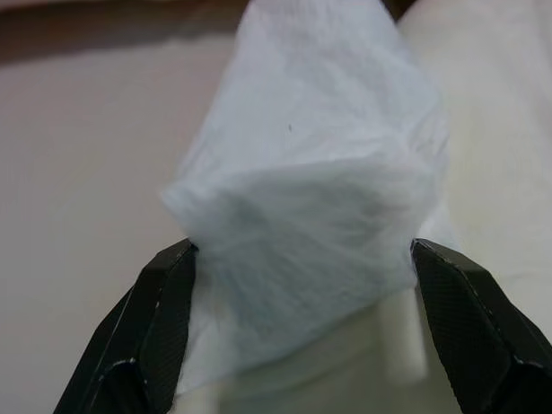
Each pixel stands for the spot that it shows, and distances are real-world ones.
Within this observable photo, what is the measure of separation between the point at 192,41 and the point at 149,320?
16.4 cm

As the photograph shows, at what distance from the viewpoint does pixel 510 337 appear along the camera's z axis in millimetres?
67

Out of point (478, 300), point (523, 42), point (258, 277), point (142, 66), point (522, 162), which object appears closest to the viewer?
point (478, 300)

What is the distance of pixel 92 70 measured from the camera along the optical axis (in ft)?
0.610

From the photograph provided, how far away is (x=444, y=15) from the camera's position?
0.150 metres

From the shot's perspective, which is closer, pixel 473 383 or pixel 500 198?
pixel 473 383

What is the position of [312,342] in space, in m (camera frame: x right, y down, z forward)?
(0.010, 0.038, 0.099)

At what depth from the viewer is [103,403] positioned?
62mm

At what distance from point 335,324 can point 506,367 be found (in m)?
0.043

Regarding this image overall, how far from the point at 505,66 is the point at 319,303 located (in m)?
0.121

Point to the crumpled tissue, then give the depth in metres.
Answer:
(303,170), 0.097 metres

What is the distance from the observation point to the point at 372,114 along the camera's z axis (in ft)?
0.352

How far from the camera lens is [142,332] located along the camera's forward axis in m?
0.070

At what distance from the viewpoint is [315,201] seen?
0.316 ft

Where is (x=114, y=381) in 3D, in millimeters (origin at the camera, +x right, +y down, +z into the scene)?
(-29, 31, 64)

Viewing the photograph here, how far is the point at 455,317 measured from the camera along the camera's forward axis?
0.270 feet

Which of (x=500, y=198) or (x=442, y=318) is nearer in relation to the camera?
(x=442, y=318)

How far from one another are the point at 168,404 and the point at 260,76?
0.320ft
